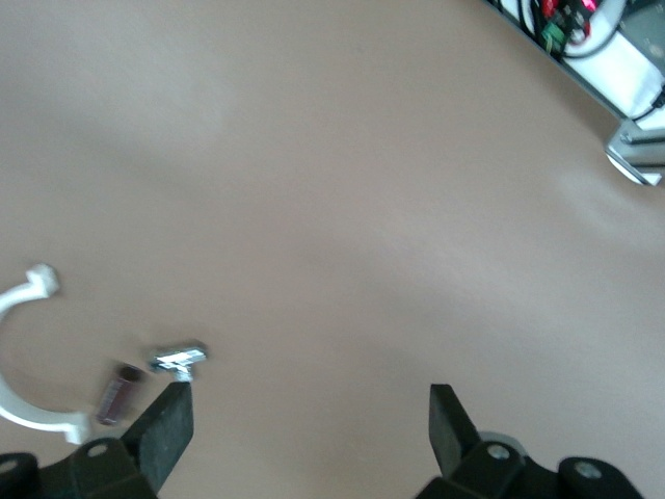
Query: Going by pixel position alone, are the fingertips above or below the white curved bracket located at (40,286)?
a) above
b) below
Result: b) below
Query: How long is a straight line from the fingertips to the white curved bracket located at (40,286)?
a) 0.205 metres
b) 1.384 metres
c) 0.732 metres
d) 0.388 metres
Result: d) 0.388 metres
